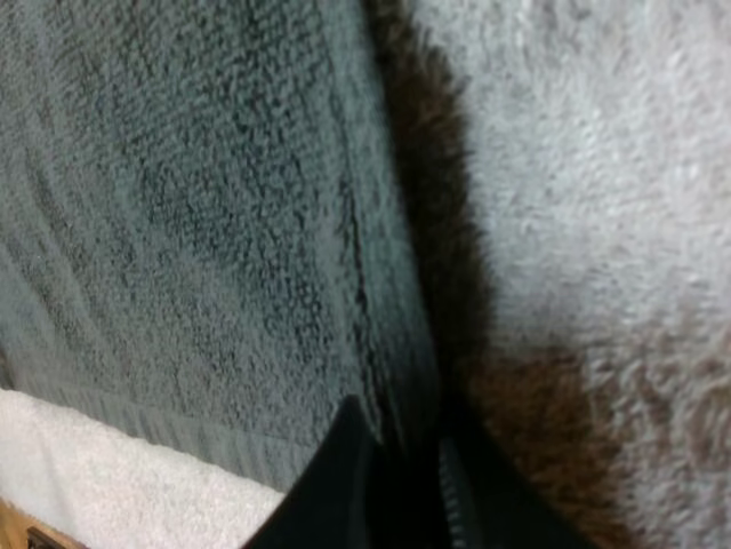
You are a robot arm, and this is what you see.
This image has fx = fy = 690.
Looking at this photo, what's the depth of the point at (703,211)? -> 7.7 centimetres
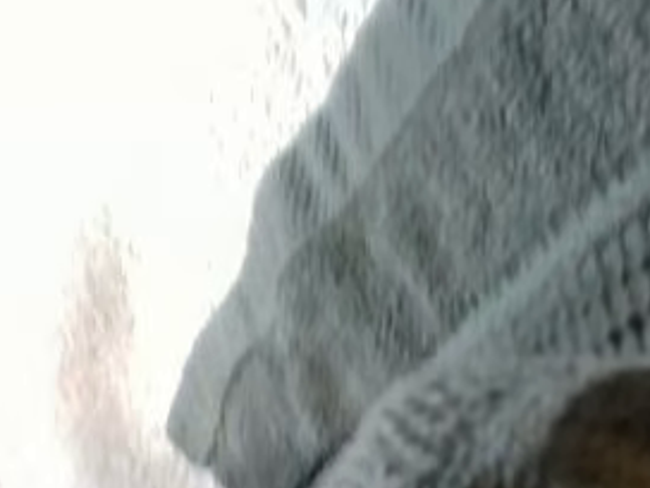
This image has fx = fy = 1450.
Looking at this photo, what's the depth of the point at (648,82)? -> 18.3 centimetres
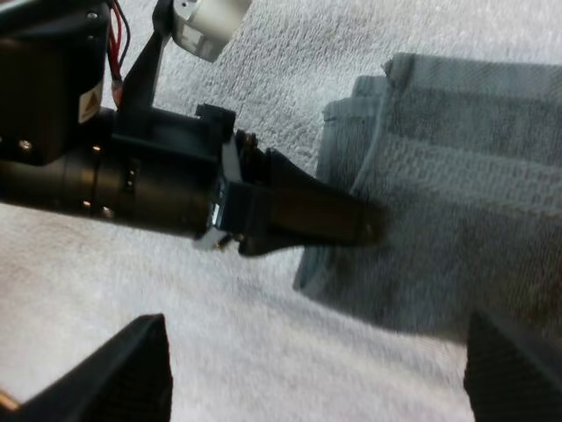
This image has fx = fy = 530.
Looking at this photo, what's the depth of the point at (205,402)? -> 37.2 centimetres
